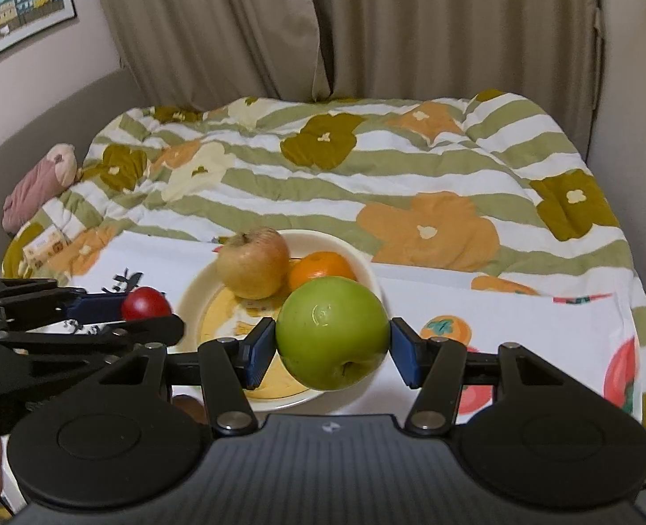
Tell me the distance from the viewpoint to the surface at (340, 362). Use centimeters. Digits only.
12.1
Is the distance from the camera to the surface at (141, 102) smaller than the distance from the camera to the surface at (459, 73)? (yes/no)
no
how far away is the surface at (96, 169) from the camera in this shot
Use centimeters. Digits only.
101.2
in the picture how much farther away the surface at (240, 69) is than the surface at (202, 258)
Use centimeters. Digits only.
78.7
